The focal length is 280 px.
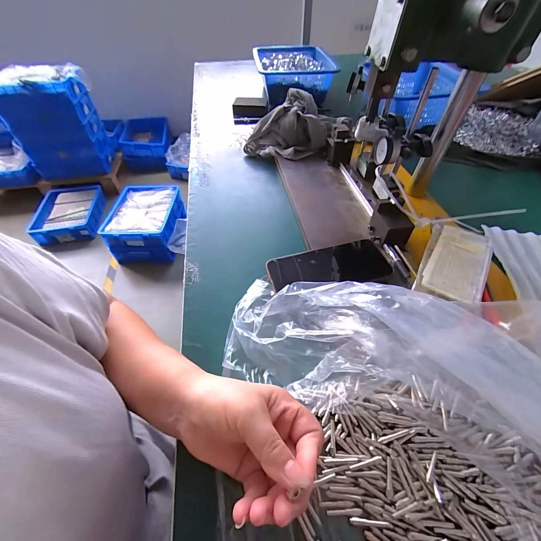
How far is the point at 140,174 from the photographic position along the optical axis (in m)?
2.133

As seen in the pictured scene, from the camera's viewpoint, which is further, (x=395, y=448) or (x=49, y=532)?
(x=395, y=448)

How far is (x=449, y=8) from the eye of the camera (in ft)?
0.913

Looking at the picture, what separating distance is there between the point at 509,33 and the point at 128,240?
1.451m

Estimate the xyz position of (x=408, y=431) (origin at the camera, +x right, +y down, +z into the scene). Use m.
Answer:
(0.127, 0.148, 0.257)

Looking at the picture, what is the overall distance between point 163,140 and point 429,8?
2.193 m

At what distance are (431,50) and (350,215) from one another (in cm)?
22.8

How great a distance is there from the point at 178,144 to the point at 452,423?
225.7cm

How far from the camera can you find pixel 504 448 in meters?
0.249

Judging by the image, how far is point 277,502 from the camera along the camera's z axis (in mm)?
190

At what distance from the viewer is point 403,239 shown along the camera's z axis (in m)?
0.403

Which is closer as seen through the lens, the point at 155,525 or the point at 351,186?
the point at 155,525

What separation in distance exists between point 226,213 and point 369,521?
45.6 centimetres

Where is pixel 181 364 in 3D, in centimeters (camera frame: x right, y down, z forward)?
(-8.7, 9.2, 27.3)

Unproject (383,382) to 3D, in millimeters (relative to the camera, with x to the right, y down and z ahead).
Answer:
(117, 116, 289)

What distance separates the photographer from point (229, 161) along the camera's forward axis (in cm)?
64.2

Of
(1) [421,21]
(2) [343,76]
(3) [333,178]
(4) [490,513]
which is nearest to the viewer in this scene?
(4) [490,513]

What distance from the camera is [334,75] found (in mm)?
773

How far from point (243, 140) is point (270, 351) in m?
0.608

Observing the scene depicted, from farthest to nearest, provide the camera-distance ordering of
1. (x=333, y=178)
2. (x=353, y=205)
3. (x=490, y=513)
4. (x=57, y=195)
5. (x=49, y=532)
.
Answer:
(x=57, y=195)
(x=333, y=178)
(x=353, y=205)
(x=490, y=513)
(x=49, y=532)

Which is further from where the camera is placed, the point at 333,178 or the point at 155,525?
the point at 333,178

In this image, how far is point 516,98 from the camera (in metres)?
0.729

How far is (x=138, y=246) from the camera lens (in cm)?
141.6
